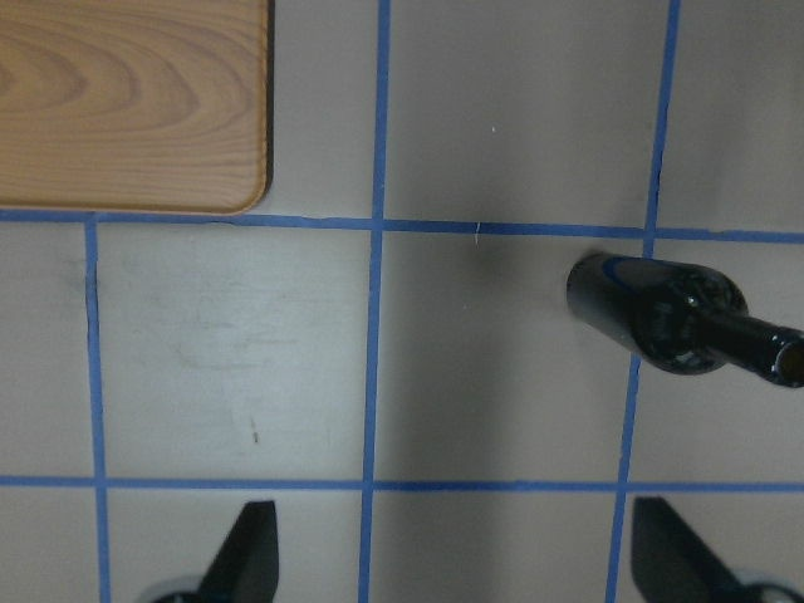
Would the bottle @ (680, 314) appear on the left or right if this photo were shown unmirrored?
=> right
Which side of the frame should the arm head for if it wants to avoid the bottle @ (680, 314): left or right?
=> left
